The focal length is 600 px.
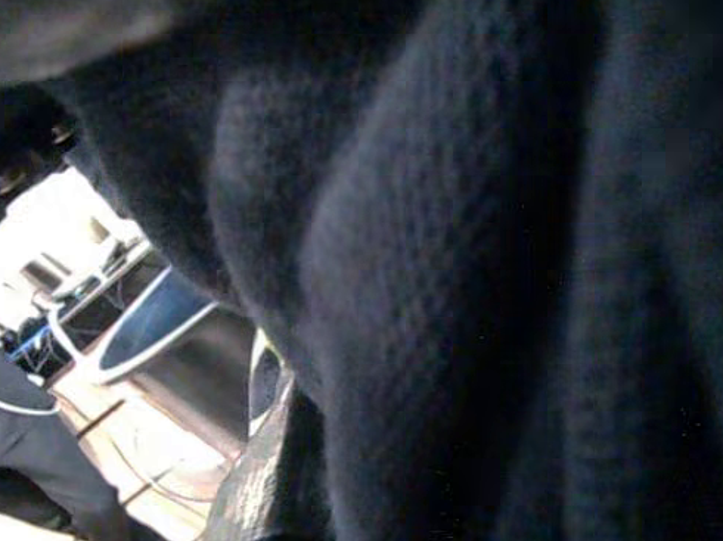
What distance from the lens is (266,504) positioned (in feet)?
0.202

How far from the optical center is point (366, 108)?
0.174 feet

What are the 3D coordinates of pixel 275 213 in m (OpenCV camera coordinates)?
(-0.008, -0.005, 0.056)

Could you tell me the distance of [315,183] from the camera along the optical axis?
5.5cm

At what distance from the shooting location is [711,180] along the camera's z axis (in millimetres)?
49

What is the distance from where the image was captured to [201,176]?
0.203ft

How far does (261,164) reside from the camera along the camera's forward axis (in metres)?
0.055

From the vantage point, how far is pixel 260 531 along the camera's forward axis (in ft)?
0.198

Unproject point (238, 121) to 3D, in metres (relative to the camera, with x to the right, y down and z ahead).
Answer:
(-0.011, -0.014, 0.056)

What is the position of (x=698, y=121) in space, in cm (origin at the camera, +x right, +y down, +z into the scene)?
(2.8, -1.3, 4.9)

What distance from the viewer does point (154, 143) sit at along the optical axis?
0.062 meters

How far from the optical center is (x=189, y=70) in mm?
58

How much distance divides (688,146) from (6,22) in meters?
0.066

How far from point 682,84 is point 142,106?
50 mm
